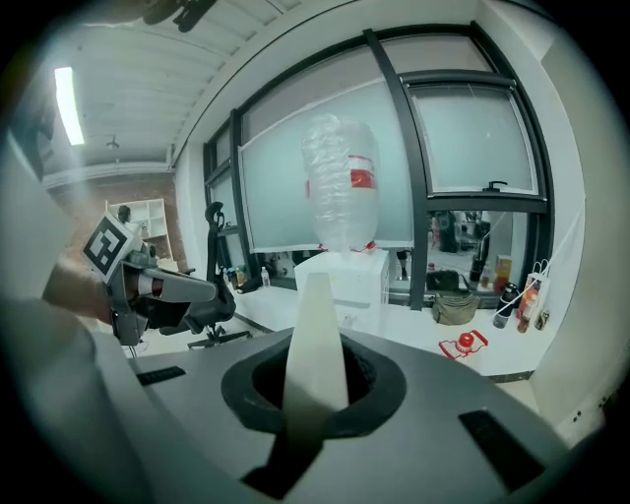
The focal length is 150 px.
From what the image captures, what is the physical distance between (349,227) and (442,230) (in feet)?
2.600

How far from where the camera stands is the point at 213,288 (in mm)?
185

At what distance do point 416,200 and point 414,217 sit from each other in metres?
0.096

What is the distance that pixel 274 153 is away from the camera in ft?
4.027

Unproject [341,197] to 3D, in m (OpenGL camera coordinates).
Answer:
(0.068, 0.167, -0.429)

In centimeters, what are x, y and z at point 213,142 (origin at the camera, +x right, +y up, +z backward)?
(-172.7, 181.1, -179.4)

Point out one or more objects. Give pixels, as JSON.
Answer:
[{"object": "white strip", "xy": [315, 344]}]

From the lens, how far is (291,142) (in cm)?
111.5

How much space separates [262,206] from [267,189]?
184 millimetres

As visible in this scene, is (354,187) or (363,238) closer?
(354,187)

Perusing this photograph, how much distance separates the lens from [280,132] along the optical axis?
3.754 ft

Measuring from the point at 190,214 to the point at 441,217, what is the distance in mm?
2910

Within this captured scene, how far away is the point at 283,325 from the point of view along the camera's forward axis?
1153 millimetres

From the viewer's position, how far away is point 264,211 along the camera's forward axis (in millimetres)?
1455

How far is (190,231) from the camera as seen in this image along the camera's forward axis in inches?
75.34

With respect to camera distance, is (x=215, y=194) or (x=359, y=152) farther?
(x=215, y=194)

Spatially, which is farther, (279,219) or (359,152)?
(279,219)

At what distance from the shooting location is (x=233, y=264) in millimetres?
2111
